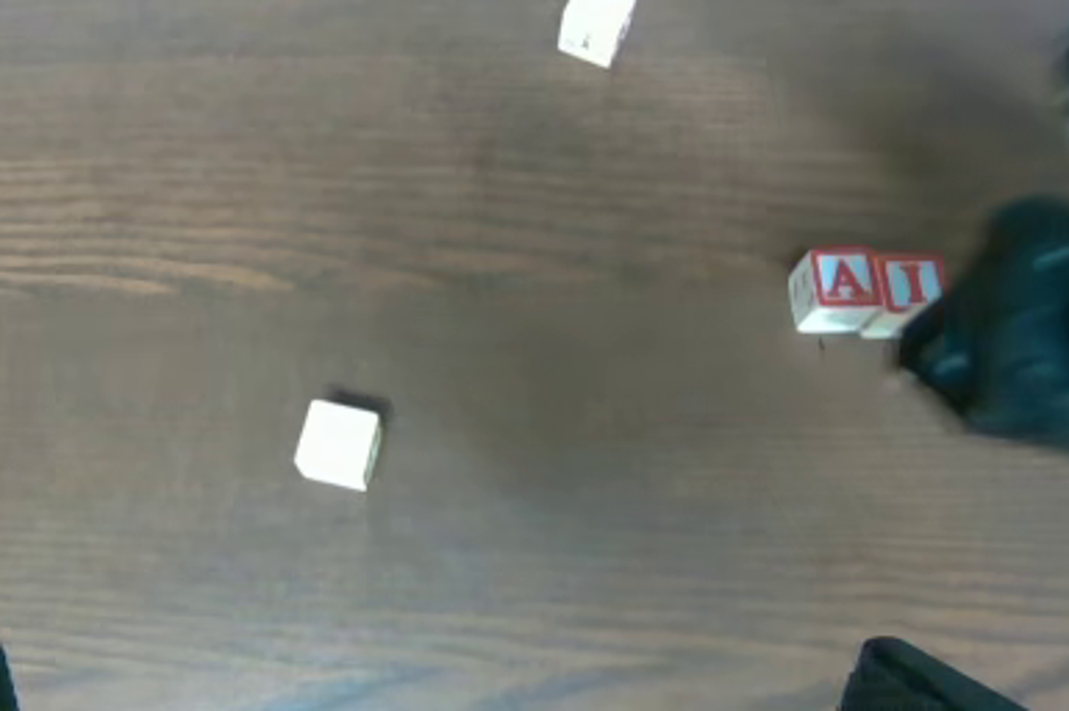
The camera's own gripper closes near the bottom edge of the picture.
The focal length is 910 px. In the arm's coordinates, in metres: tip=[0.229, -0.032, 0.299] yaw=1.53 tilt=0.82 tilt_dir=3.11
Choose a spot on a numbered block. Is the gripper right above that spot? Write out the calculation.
Numbered block: at (914, 281)
Spot straight below the gripper: (426, 700)
Offset right in the picture ≈ 0.224 m
Offset up in the picture ≈ 0.179 m
Picture right, in the arm's axes = (cos(yaw), sin(yaw)) = (cos(1.53), sin(1.53)) = (0.041, 0.999)
Picture up, in the arm's axes = (-sin(yaw), cos(yaw)) = (-0.999, 0.041)
Move = offset right * picture right + offset up * picture up = 0.224 * (0.041, 0.999) + 0.179 * (-0.999, 0.041) = (-0.170, 0.231) m
Target = tip + move = (0.229, -0.032) + (-0.170, 0.231) = (0.059, 0.199) m
Distance to move = sqrt((-0.170)^2 + 0.231^2) = 0.287 m
Lined up (within 0.02 m)? 0.287 >= 0.02, so no
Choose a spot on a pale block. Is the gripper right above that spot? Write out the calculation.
Pale block: at (340, 434)
Spot straight below the gripper: (426, 700)
Offset right in the picture ≈ -0.037 m
Offset up in the picture ≈ 0.109 m
Picture right, in the arm's axes = (cos(yaw), sin(yaw)) = (cos(1.53), sin(1.53)) = (0.041, 0.999)
Picture up, in the arm's axes = (-sin(yaw), cos(yaw)) = (-0.999, 0.041)
Move = offset right * picture right + offset up * picture up = -0.037 * (0.041, 0.999) + 0.109 * (-0.999, 0.041) = (-0.110, -0.032) m
Target = tip + move = (0.229, -0.032) + (-0.110, -0.032) = (0.119, -0.064) m
Distance to move = sqrt((-0.110)^2 + (-0.032)^2) = 0.115 m
Lined up (within 0.02 m)? 0.115 >= 0.02, so no
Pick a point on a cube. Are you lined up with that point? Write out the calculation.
Cube: at (834, 287)
Spot straight below the gripper: (426, 700)
Offset right in the picture ≈ 0.187 m
Offset up in the picture ≈ 0.177 m
Picture right, in the arm's axes = (cos(yaw), sin(yaw)) = (cos(1.53), sin(1.53)) = (0.041, 0.999)
Picture up, in the arm's axes = (-sin(yaw), cos(yaw)) = (-0.999, 0.041)
Move = offset right * picture right + offset up * picture up = 0.187 * (0.041, 0.999) + 0.177 * (-0.999, 0.041) = (-0.169, 0.194) m
Target = tip + move = (0.229, -0.032) + (-0.169, 0.194) = (0.060, 0.162) m
Distance to move = sqrt((-0.169)^2 + 0.194^2) = 0.257 m
Lined up (within 0.02 m)? 0.257 >= 0.02, so no
